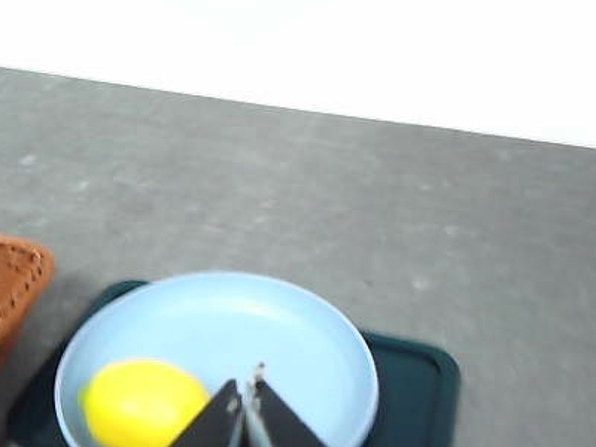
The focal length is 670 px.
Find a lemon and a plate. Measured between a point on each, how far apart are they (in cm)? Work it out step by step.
Lemon: pixel (137, 403), depth ≈ 36.5 cm
Plate: pixel (213, 325), depth ≈ 47.8 cm
Difference in the image plane ≈ 4.8 cm
Depth difference = 47.8 - 36.5 = 11.3 cm
Straight-line distance = √(difference in the image plane² + depth difference²) = √(4.8² + 11.3²) = 12.3 cm
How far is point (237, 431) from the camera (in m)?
0.108
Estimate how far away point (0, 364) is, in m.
0.465
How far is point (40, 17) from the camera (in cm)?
81.6
